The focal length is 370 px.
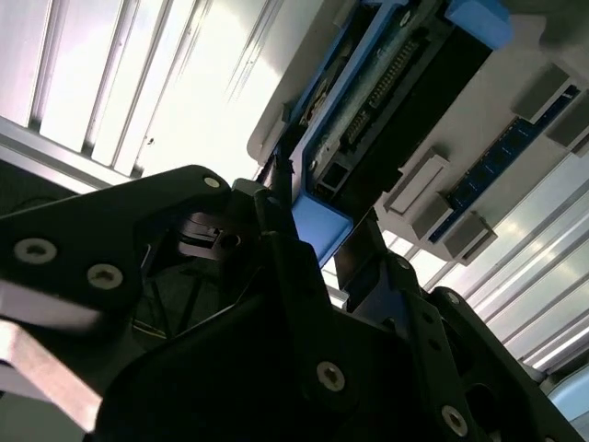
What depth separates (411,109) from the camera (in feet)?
0.339

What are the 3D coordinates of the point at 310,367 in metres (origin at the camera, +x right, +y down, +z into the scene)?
(0.003, 0.025, 0.063)

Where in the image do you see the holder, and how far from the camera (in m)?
(552, 47), 0.115 m

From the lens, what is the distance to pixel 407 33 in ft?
0.335

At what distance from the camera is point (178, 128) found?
273mm

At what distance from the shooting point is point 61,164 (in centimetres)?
28.8

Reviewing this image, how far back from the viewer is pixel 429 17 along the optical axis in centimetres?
9.7

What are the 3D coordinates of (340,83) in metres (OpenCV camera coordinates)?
(0.017, -0.049, 0.131)

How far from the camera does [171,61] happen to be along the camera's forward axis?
0.248 metres

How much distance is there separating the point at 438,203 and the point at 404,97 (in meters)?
0.199

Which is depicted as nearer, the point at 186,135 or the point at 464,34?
the point at 464,34

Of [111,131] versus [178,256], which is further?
[111,131]

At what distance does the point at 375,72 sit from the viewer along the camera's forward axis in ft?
0.357

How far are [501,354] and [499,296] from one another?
0.968 feet

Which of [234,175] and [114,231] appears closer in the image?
[114,231]

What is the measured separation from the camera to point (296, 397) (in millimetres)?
60

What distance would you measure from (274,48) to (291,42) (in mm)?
12

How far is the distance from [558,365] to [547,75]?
0.328 meters
